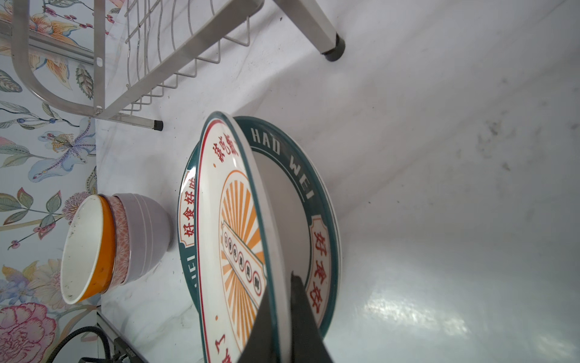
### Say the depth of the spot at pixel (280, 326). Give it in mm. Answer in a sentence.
In camera coordinates, the spot at pixel (280, 326) has a depth of 60 millimeters.

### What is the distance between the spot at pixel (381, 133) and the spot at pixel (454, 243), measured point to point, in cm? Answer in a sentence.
Measured point to point, the spot at pixel (381, 133) and the spot at pixel (454, 243) are 7.0 centimeters apart.

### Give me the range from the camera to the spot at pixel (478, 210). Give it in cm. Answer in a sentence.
The camera sees the spot at pixel (478, 210) at a depth of 10.5 centimeters.

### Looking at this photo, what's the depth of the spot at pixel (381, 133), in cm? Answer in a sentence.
Relative to the camera, the spot at pixel (381, 133) sits at a depth of 13.2 centimeters.

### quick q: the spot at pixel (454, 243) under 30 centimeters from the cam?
yes

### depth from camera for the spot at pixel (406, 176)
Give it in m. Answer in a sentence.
Measured from the camera, the spot at pixel (406, 176) is 0.124 meters away.

